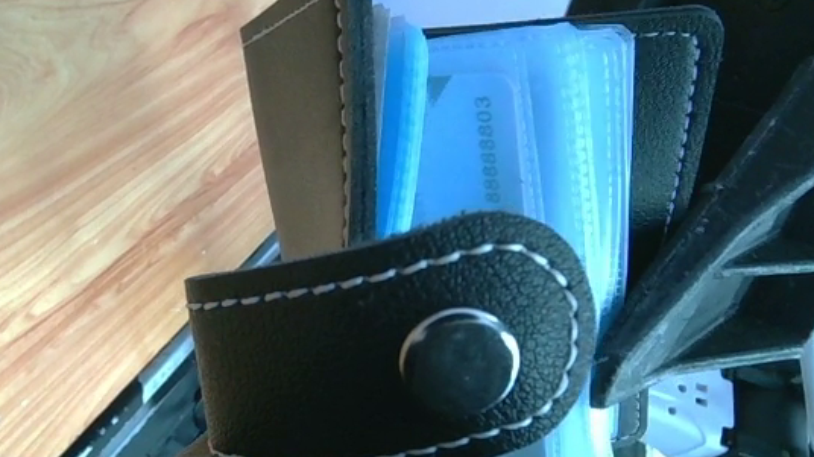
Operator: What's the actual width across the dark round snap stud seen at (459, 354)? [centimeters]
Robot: 1.4 cm
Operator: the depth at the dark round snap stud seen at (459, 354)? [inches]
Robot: 3.1 in
